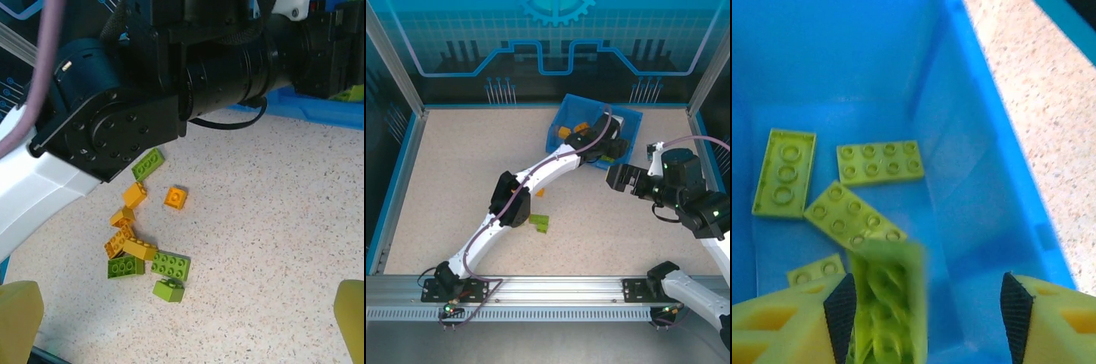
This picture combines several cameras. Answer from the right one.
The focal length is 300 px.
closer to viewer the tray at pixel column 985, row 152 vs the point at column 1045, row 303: the point at column 1045, row 303
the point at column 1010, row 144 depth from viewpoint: 13 cm
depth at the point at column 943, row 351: 19 cm
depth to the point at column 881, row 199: 22 cm
